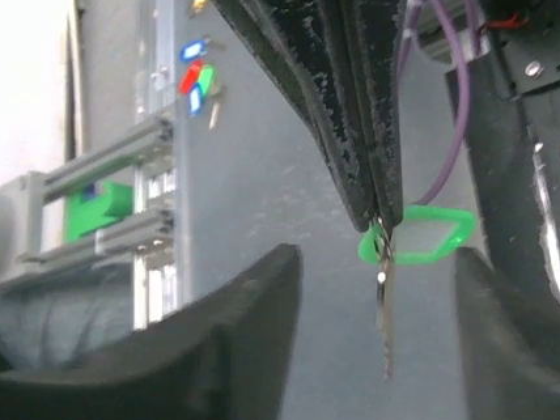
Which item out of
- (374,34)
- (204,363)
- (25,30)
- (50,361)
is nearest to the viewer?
(204,363)

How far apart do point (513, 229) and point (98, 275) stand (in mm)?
667

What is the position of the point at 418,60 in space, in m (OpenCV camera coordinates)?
(0.128, -0.140, 0.512)

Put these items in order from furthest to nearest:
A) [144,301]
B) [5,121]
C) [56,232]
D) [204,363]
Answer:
[5,121] > [56,232] > [144,301] > [204,363]

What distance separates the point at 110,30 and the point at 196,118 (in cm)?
203.0

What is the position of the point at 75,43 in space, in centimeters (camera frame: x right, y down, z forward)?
(-89.2, -74.5, 272.2)

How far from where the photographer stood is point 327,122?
0.117m

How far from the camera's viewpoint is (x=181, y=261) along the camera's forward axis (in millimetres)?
706

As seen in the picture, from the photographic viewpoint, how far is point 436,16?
1.604 ft

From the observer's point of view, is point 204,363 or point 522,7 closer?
point 204,363

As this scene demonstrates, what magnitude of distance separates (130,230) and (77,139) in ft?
6.449

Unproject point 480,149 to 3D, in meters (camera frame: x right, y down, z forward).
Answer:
(0.168, -0.050, 0.453)

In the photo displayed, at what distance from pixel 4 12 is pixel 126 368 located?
284.1 cm

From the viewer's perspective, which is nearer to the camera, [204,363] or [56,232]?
[204,363]

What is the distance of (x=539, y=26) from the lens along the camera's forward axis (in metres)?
0.428

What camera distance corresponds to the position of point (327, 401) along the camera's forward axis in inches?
20.81

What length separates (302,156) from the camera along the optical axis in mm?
596

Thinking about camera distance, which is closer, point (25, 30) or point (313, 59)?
point (313, 59)

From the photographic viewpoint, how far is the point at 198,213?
0.699 meters

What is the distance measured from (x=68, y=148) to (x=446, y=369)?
2.395 meters

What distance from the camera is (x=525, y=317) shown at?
8.9 cm

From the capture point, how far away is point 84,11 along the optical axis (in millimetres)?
2767

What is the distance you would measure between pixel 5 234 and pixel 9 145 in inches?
66.52
